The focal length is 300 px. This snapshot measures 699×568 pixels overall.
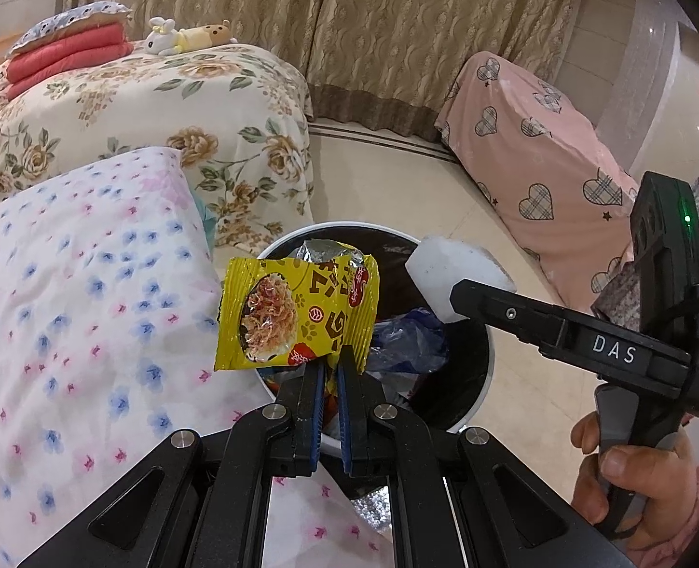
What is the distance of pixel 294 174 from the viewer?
2.409ft

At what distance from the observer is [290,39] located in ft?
4.23

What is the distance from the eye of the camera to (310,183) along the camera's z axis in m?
0.93

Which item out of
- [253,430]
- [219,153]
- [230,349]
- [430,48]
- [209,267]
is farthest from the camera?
[430,48]

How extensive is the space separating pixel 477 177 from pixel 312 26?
1320 mm

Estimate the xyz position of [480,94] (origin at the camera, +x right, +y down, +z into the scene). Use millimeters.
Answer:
(815, -1127, 1402)

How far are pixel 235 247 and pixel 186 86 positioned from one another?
0.50 metres

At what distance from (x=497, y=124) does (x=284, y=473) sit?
177.2cm

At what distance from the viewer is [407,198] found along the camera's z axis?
51.52 inches

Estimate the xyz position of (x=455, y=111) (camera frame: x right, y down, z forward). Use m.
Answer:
(0.713, -1.114, 1.620)

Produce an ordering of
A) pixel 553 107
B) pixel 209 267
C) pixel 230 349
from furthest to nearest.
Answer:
pixel 553 107 → pixel 209 267 → pixel 230 349

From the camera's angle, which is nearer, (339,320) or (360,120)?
(339,320)

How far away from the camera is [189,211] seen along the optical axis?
0.23m

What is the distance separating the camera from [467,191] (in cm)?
155.5

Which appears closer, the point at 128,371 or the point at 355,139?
the point at 128,371

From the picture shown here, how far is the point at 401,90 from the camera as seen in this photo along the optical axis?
1.65m

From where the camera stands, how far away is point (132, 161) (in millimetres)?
237

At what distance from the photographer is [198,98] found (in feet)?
1.91

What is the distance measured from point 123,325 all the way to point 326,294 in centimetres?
12.5

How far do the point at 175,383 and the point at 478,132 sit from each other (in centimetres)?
183.5

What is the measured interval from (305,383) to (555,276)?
4.776ft

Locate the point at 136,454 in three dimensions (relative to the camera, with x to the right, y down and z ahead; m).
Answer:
(-0.099, 0.082, 0.097)

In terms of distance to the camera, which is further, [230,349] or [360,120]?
[360,120]
